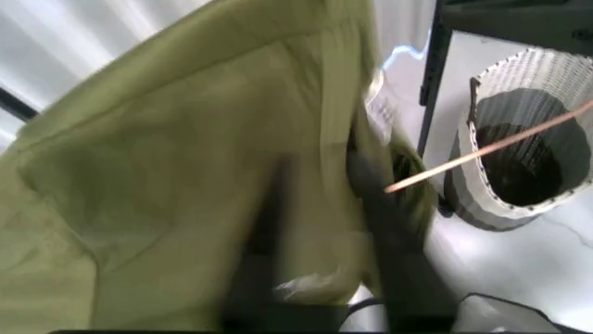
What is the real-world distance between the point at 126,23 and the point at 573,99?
1.327 metres

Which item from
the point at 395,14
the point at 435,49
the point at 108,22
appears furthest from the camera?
the point at 395,14

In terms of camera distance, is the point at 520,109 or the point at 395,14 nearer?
the point at 520,109

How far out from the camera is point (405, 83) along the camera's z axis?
144.2 centimetres

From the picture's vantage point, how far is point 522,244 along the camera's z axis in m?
1.005

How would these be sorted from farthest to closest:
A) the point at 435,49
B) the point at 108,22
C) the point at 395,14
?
1. the point at 395,14
2. the point at 108,22
3. the point at 435,49

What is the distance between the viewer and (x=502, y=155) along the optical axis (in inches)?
44.91

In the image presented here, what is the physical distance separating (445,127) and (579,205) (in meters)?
0.520

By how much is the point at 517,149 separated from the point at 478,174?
54.7 centimetres

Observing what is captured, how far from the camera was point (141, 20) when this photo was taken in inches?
35.89

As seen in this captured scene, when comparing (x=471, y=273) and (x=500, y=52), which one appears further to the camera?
(x=500, y=52)

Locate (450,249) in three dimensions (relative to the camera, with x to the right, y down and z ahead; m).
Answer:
(0.560, 0.285, 1.059)

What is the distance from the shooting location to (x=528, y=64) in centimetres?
88.6

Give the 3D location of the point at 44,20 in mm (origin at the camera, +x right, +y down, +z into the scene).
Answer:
(-677, -404, 811)

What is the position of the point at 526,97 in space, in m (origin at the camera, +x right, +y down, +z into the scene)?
(0.771, -0.234, 0.976)

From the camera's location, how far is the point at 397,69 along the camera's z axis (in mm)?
1495

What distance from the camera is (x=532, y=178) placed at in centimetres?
107.6

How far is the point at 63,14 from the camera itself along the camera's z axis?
0.816 metres

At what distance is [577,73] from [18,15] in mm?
1511

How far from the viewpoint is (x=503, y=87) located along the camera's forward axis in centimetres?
93.5

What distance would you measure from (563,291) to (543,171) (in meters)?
0.388

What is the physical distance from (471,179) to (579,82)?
0.423 m

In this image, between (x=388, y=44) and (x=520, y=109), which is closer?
(x=520, y=109)
